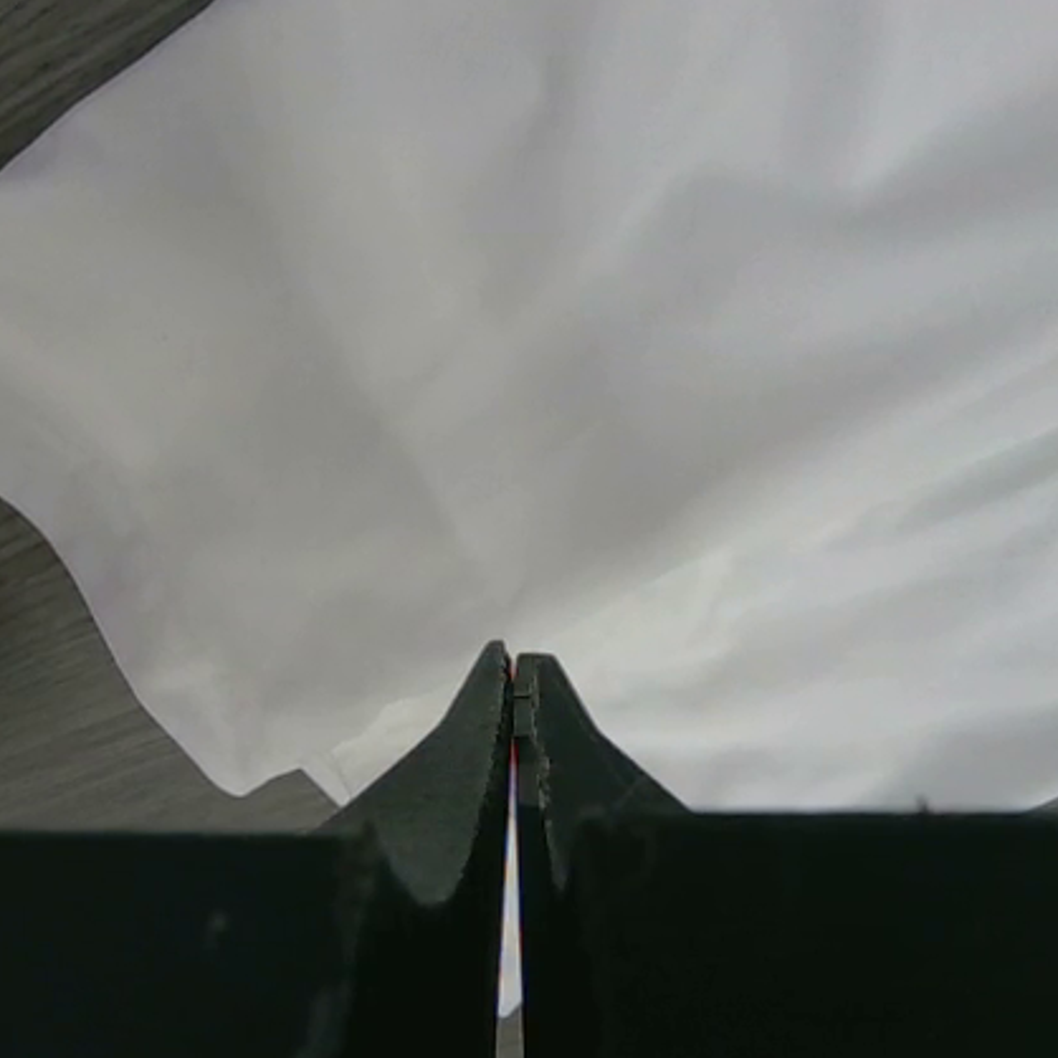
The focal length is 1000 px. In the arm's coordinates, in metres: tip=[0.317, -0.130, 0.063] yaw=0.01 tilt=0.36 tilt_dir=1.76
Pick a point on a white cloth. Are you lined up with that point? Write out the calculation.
White cloth: pixel (801, 332)
Spot straight below the gripper: (537, 511)
Offset right in the picture ≈ 0.045 m
Offset up in the picture ≈ 0.038 m
Picture right, in the arm's axes = (cos(yaw), sin(yaw)) = (cos(0.01), sin(0.01)) = (1.000, 0.010)
Picture up, in the arm's axes = (-sin(yaw), cos(yaw)) = (-0.010, 1.000)
Move = offset right × picture right + offset up × picture up = 0.045 × (1.000, 0.010) + 0.038 × (-0.010, 1.000) = (0.045, 0.038) m
Target = tip + move = (0.317, -0.130) + (0.045, 0.038) = (0.362, -0.092) m
Distance to move = √(0.045² + 0.038²) = 0.059 m
Lined up (within 0.02 m)? 0.059 ≥ 0.02, so no
